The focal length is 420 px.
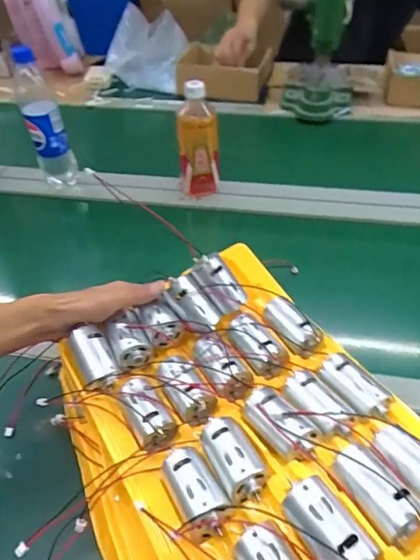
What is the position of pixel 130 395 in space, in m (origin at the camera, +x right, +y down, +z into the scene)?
(-0.071, 0.103, 0.376)

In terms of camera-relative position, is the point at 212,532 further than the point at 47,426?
No

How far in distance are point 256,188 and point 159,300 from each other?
428mm

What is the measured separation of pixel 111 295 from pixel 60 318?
5.4 centimetres

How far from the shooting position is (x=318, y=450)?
318mm

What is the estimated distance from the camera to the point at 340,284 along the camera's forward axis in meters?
0.715

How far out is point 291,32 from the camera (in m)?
1.347

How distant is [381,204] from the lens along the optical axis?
72.5 centimetres

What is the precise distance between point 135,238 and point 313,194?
0.351m

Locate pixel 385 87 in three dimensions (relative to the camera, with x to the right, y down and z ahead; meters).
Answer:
(0.435, -0.477, 1.047)

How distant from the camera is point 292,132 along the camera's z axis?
96.1 centimetres

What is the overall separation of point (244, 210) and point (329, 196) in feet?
0.500

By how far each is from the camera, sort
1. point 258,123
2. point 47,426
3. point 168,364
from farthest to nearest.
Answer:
1. point 258,123
2. point 47,426
3. point 168,364

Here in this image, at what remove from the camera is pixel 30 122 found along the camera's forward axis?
0.666 metres

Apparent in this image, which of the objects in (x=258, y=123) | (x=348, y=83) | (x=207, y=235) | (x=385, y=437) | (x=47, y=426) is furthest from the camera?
(x=348, y=83)

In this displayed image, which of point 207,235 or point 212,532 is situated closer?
point 212,532

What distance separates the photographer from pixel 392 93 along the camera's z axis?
104.2 centimetres

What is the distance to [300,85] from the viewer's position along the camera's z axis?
1021 millimetres

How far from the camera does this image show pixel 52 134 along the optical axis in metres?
0.708

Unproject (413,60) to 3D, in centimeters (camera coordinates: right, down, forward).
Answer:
(53.3, -57.4, 110.7)

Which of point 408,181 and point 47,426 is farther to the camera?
point 408,181

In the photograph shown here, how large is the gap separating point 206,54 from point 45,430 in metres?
1.167

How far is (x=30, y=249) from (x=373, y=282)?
749 millimetres
